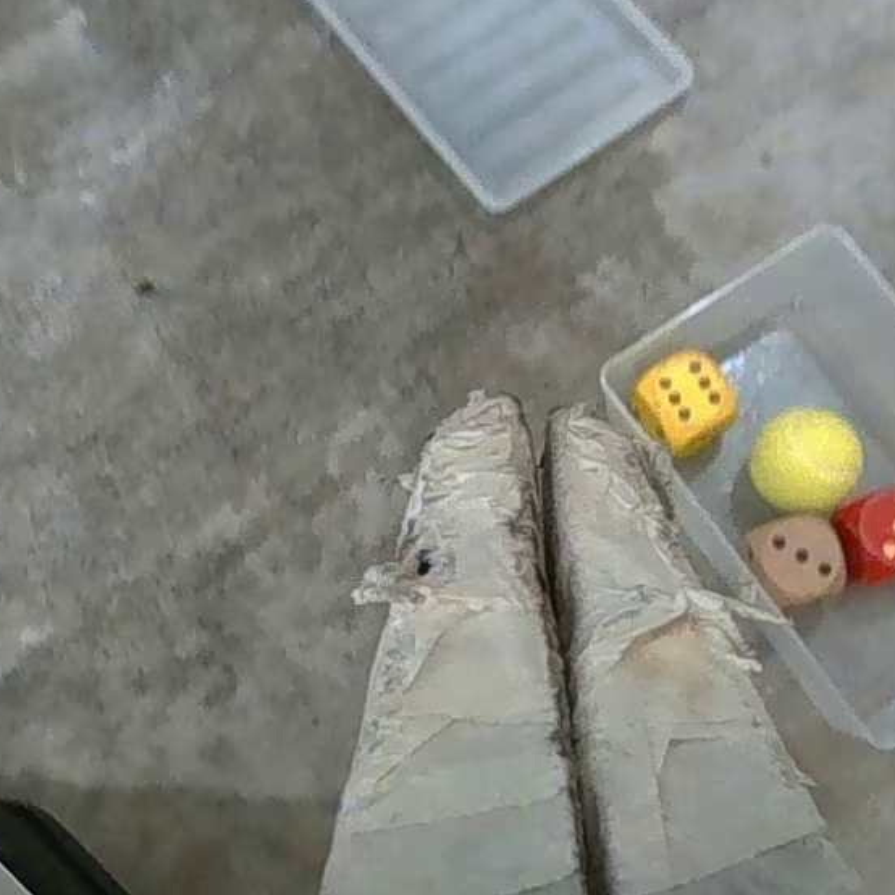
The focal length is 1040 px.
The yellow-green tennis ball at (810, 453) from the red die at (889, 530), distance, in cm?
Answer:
Around 6.3 cm.
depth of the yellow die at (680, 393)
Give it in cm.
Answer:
Looks like 62.8 cm.
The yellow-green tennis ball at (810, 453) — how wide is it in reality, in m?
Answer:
Looks like 0.063 m.
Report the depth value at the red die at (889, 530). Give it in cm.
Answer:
Estimated at 60.2 cm.
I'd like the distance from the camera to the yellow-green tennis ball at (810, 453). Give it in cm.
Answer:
Around 61.0 cm.
